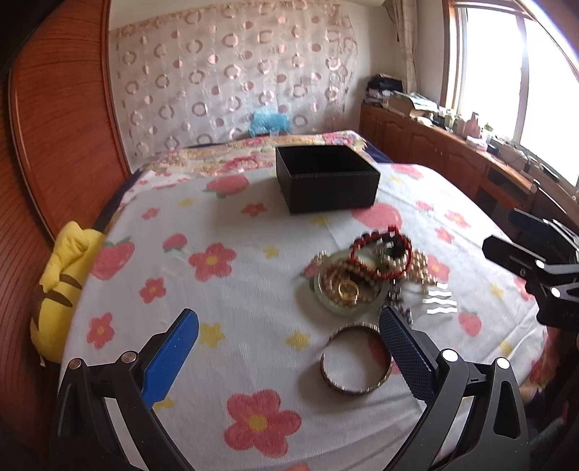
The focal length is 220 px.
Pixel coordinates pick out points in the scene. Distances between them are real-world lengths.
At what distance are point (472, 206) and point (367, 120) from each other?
2.029 m

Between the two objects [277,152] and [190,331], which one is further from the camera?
[277,152]

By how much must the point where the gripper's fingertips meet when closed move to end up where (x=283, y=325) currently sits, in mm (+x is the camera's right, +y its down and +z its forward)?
(-4, 32, 51)

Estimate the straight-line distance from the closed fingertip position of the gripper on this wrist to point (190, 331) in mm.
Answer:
59

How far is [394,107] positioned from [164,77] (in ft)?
6.724

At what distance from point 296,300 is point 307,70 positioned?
2187mm

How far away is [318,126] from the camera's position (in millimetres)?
1995

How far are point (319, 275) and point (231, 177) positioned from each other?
0.274 m

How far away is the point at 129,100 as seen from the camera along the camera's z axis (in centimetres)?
130.7

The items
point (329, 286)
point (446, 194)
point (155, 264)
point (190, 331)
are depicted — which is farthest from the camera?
point (446, 194)

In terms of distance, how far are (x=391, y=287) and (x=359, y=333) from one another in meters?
0.054

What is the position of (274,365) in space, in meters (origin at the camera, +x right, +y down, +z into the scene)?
(-0.012, 0.092, 0.155)

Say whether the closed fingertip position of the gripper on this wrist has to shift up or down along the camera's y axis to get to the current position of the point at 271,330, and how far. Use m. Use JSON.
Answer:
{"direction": "down", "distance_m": 0.036}

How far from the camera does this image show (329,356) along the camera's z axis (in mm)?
160

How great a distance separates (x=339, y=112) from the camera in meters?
1.924

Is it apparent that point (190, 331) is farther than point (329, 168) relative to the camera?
No

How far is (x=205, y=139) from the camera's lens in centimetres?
184.5

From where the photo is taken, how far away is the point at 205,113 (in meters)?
1.673

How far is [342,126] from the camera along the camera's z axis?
204.4 cm

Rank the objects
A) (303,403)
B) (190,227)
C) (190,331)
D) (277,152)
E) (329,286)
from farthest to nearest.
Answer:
(277,152)
(190,227)
(329,286)
(303,403)
(190,331)

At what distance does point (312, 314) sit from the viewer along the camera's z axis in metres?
0.189

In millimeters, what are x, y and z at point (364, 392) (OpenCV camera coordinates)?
(56, 108, 131)

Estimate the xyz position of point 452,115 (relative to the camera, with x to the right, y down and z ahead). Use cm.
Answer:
(134.5, -108.1, 121.5)

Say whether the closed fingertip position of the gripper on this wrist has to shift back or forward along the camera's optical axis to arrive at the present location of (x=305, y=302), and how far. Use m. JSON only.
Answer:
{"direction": "forward", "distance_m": 0.068}

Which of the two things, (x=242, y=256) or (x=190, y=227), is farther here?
(x=190, y=227)

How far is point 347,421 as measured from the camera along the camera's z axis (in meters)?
0.119

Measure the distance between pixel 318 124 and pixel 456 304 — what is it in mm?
2203
